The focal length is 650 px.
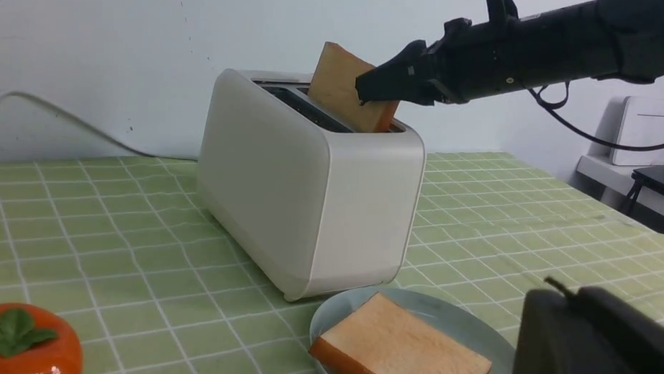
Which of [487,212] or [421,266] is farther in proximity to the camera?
[487,212]

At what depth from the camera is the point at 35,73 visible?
28.39 inches

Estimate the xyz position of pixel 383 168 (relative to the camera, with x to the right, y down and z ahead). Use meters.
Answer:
(0.044, -0.016, 0.567)

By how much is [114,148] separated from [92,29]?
15.1 centimetres

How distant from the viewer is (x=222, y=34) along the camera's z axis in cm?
81.3

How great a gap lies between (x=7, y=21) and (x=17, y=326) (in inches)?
16.28

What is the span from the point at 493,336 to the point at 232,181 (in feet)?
0.925

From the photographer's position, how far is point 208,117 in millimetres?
669

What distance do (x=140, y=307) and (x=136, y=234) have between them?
0.119 m

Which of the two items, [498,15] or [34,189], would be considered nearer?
[498,15]

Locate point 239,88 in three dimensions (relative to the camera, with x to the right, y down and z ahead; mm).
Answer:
(-90, -95, 625)

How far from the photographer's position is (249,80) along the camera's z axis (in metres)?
0.637

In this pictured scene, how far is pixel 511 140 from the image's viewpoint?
120.0 centimetres

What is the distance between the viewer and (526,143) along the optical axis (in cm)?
122.5

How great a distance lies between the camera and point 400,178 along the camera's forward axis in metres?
0.582

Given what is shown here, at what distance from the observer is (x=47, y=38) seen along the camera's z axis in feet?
2.331

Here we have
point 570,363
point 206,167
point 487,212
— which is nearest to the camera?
point 570,363

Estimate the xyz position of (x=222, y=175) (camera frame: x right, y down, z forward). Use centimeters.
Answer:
(-11.0, -1.2, 65.0)

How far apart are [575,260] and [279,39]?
1.570 ft

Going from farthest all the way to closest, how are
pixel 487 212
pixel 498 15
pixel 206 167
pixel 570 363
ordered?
pixel 487 212
pixel 206 167
pixel 498 15
pixel 570 363

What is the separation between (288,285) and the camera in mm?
569

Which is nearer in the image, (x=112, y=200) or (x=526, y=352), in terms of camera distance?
(x=526, y=352)

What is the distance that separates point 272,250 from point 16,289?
0.693ft
